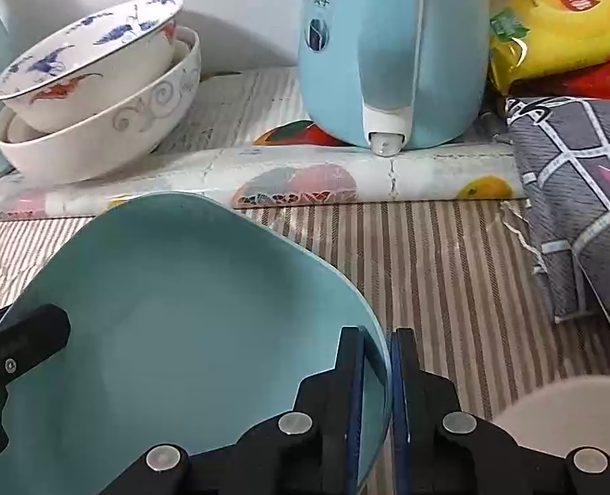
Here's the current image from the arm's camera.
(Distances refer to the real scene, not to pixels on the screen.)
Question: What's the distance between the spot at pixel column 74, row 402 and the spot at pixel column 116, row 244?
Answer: Just about 6.8cm.

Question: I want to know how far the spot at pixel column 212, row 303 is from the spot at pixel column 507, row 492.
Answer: It comes to 12.3cm.

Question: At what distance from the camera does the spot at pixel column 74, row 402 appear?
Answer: Close to 14.7cm.

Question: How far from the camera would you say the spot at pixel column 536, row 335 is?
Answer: The depth is 20.6cm.

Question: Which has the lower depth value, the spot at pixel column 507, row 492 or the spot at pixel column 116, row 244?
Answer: Going with the spot at pixel column 507, row 492.

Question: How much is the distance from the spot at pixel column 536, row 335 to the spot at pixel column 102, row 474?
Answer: They're about 22.5cm apart.

